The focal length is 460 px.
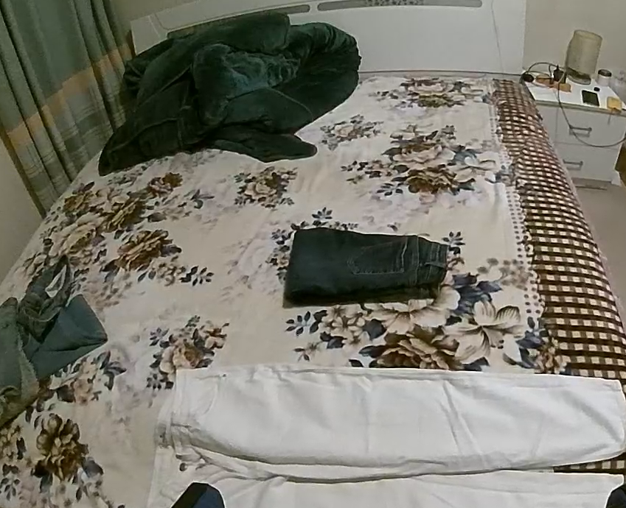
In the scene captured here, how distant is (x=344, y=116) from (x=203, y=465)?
4.045 feet

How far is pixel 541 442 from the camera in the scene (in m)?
0.616

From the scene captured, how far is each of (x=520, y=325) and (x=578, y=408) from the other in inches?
8.34

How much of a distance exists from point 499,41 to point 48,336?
6.453ft

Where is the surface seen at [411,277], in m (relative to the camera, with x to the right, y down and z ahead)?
(0.189, 0.045, 0.869)

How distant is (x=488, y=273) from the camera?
0.907m

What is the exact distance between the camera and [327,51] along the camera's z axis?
177.2cm

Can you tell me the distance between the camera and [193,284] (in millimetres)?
1039

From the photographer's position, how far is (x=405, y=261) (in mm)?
907

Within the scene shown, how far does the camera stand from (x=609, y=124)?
1605mm

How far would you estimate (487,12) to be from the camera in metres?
1.689

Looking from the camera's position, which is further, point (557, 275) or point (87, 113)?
point (87, 113)

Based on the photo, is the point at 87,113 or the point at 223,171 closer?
the point at 223,171

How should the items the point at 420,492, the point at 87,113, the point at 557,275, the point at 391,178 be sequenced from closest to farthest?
1. the point at 420,492
2. the point at 557,275
3. the point at 391,178
4. the point at 87,113

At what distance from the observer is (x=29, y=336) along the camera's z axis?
0.976 m

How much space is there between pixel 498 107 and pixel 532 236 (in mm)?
791

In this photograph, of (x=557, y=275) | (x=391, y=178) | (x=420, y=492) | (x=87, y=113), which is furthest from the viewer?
(x=87, y=113)

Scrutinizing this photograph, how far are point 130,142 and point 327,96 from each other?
28.84 inches

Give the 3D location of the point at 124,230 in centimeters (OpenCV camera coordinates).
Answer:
(-55.2, -9.0, 126.6)

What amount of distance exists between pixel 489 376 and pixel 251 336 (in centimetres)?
46.1

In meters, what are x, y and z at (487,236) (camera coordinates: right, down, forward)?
(0.389, -0.048, 0.988)

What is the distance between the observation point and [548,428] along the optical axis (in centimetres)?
62.8

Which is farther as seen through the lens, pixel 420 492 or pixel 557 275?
pixel 557 275
